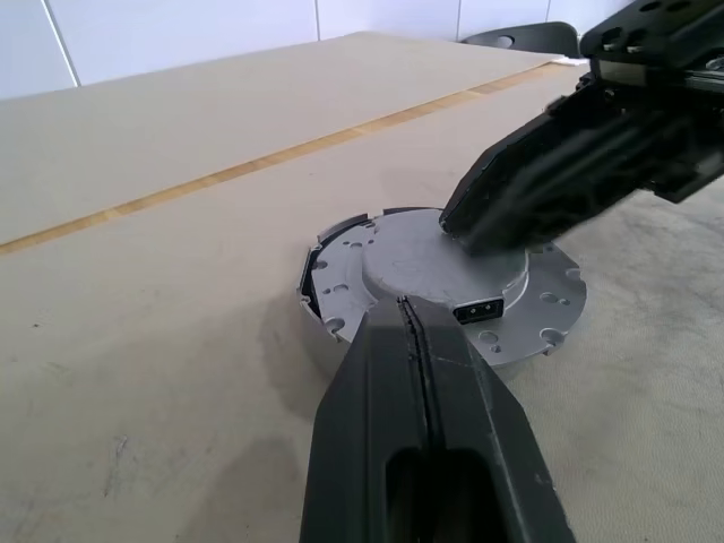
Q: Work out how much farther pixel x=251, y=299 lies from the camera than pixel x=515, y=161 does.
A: Pixel x=251, y=299 sits 4.9 centimeters further back.
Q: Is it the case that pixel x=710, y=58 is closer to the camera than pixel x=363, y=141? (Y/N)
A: Y
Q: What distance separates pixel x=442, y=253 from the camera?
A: 15.3 centimeters or so.
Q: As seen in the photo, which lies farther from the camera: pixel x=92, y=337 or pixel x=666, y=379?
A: Pixel x=92, y=337 lies farther out.
